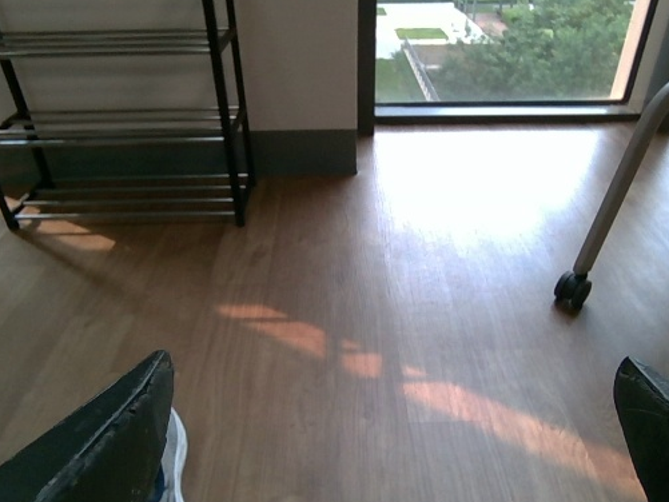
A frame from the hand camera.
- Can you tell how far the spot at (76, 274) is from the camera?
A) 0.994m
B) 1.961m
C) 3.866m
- A
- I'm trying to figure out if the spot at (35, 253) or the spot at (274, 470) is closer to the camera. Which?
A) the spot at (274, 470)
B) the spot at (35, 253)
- A
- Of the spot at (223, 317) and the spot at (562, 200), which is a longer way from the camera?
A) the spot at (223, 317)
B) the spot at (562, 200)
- B
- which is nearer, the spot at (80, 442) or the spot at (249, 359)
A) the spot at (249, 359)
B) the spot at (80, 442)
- B
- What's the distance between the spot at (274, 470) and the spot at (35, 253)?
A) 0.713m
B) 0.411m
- A
